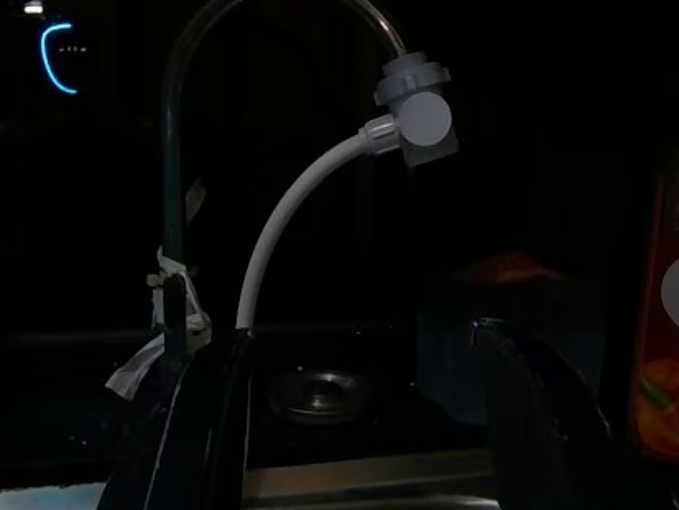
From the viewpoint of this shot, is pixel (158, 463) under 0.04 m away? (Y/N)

N

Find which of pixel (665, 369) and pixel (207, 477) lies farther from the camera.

pixel (665, 369)

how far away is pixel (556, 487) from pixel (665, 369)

0.424 m

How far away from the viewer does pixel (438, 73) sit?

0.389 m

